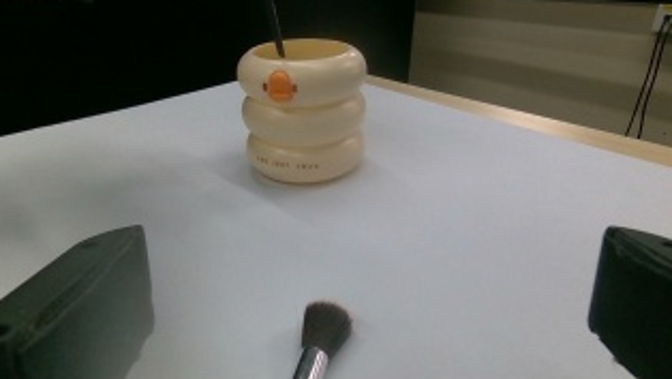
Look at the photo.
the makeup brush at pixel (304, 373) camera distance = 0.205 m.
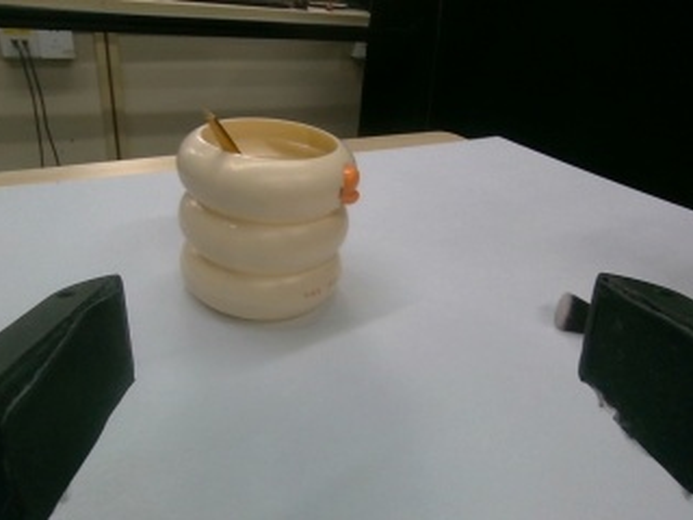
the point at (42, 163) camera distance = 1.307 m.
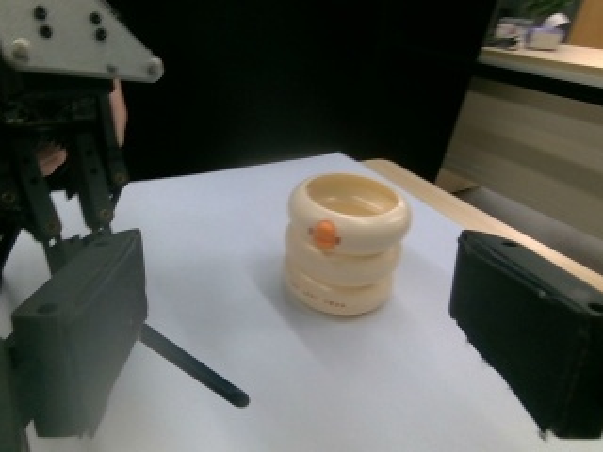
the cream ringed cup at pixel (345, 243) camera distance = 0.316 m.
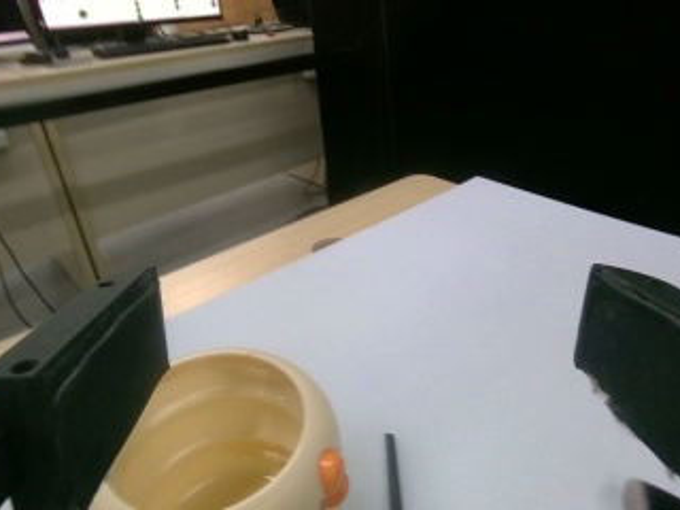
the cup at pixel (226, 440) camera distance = 0.239 m.
